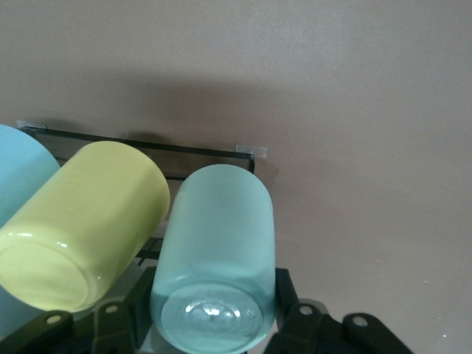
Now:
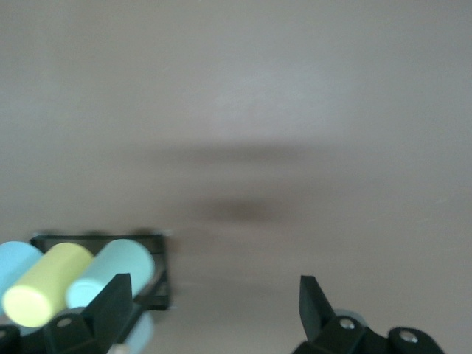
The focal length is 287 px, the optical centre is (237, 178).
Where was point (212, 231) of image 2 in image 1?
[337, 158]
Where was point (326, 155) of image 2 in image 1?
out of view
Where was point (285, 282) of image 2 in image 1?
[415, 247]
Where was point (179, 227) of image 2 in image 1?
[284, 144]
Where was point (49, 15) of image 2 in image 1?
out of view
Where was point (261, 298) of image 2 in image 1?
[373, 263]
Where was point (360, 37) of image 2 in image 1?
out of view
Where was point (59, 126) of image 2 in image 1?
out of view
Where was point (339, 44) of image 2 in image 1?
out of view
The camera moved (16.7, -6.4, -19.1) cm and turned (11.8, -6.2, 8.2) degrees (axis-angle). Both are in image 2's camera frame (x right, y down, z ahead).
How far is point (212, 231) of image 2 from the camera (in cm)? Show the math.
Same point in image 1: (337, 158)
Lens distortion: small
With the camera's turn undone = (337, 158) rotated by (-11.8, 6.2, -8.2) degrees = (374, 201)
Parallax in x = 374 - 212 = 162 px
Pixels from centre = 374 - 237 = 137 px
Depth = (focal length * move right - pixels from centre * move ahead) / parallax = (287 * 16.7 - 137 * (-19.1)) / 162 = (4792.9 - (-2616.7)) / 162 = 7409.6 / 162 = 45.7 cm
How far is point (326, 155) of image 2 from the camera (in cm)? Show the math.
Same point in image 1: out of view, so can't triangulate
Depth by eye: about 42.1 cm
